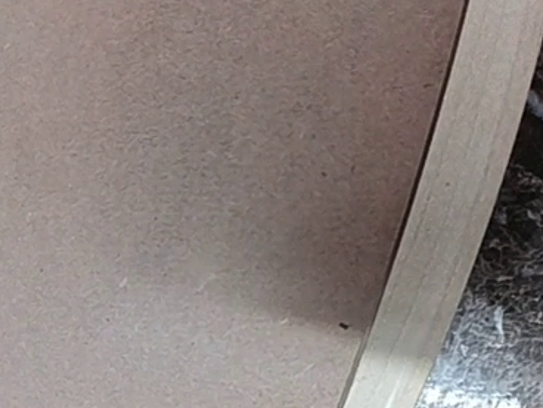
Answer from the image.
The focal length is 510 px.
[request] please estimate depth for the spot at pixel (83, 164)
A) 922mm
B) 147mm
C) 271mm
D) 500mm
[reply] B
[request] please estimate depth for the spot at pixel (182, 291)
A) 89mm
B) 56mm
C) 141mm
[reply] C
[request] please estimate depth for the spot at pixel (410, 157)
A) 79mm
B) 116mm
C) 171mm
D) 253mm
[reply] B
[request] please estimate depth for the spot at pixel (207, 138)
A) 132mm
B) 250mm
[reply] A
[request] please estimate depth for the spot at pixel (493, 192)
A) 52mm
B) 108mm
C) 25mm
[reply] B
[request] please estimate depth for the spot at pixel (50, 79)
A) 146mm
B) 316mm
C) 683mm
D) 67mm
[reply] A
